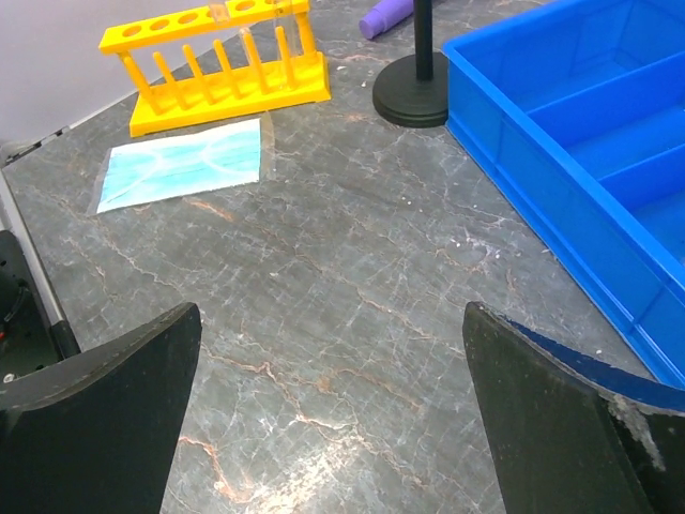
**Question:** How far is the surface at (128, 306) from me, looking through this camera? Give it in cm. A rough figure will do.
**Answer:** It's about 39 cm away.

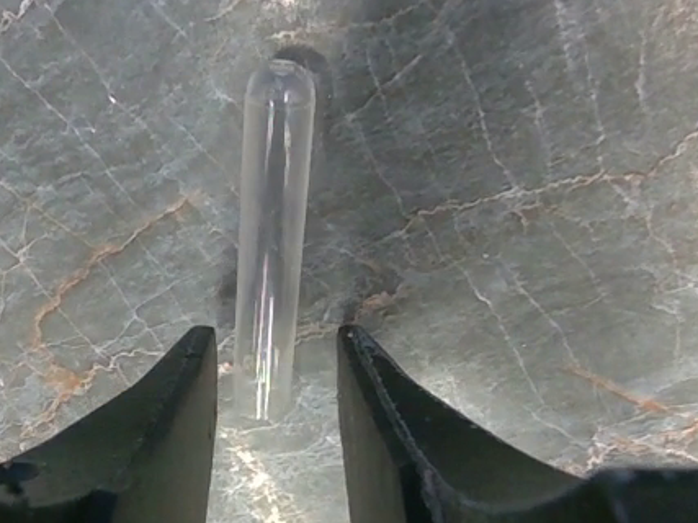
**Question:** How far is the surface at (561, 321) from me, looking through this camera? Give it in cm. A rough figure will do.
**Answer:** It's about 14 cm away.

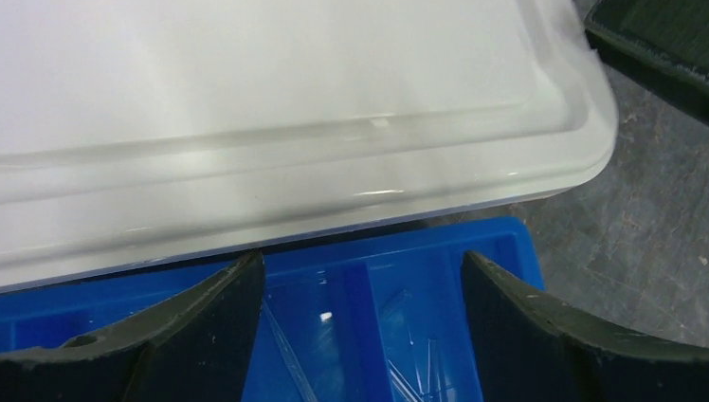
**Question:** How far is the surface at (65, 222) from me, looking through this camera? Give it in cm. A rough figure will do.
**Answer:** It's about 12 cm away.

